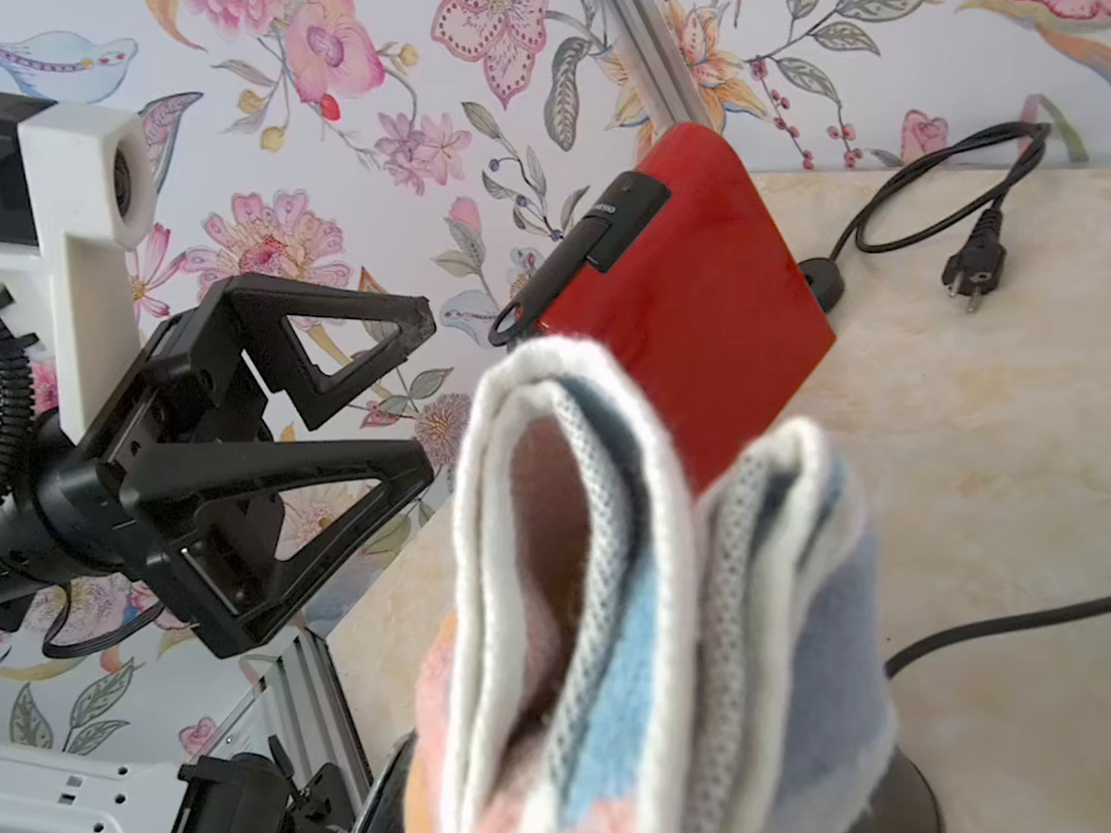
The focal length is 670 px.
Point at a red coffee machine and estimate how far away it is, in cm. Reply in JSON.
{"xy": [670, 275], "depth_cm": 47.0}
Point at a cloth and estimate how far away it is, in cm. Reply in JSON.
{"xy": [657, 718], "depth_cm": 6.5}
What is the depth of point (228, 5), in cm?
60.0
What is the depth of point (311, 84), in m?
0.65
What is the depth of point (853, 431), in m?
0.49
